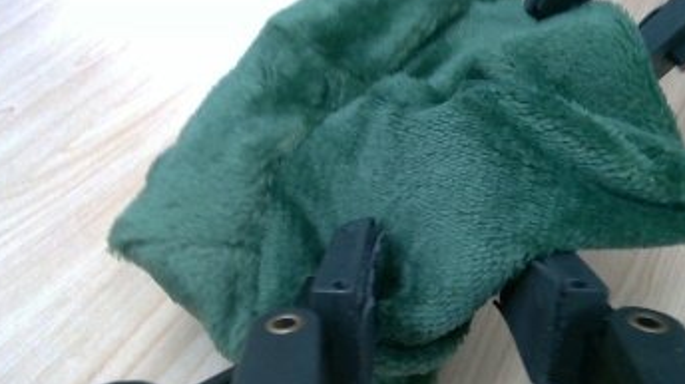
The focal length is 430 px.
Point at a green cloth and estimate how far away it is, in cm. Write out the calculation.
Pixel: (429, 114)
Edge pixels: (175, 300), (639, 42)
Apparent size = sqrt((639 - 175)**2 + (300 - 42)**2) = 531 px
Actual size ~ 11.9 cm
Distance = focal length * actual size / apparent size = 430 * 11.9 / 531 = 9.6 cm
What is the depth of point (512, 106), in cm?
8.8
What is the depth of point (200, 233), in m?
0.098
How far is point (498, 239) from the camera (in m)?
0.085
